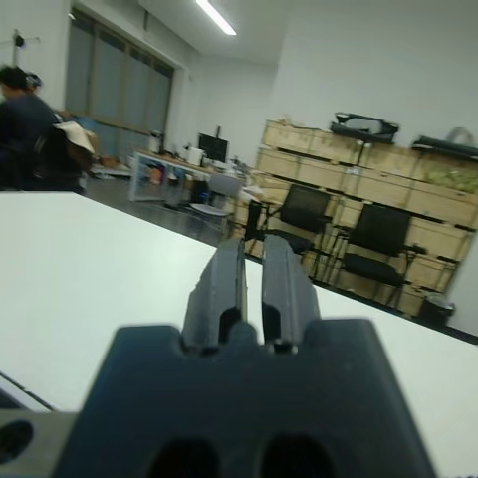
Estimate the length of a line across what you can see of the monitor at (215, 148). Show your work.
Real size ≈ 41.7 cm
Edge pixels: (198, 145), (226, 151)
Size in pixels = √((226 − 198)² + (151 − 145)²) = 29 px
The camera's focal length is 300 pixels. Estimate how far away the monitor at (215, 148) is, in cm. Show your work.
Distance = focal length × real size ÷ size in pixels = 300 × 41.7 ÷ 29 = 431.4 cm
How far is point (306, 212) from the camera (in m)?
2.654
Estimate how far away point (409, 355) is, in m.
0.476
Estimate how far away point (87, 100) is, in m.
4.284
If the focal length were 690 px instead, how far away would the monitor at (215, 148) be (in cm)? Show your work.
Distance = focal length × real size ÷ size in pixels = 690 × 41.7 ÷ 29 = 992.2 cm
